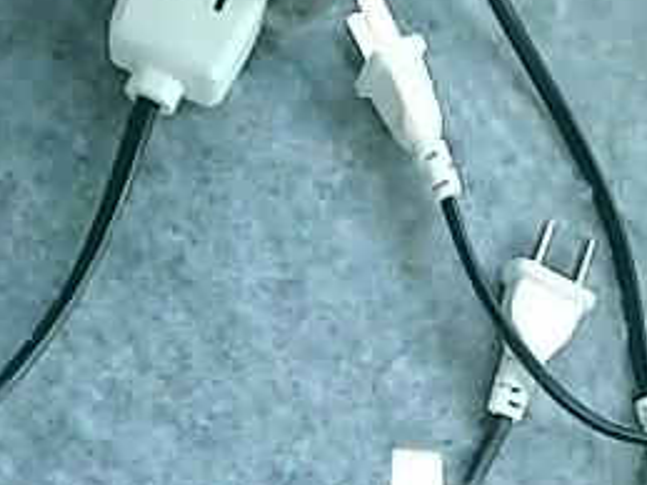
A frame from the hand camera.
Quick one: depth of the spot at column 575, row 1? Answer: 30.2 cm.
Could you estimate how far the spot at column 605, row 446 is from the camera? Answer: 27.7 cm.
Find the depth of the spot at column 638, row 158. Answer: 29.7 cm.
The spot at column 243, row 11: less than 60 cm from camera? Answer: Yes.
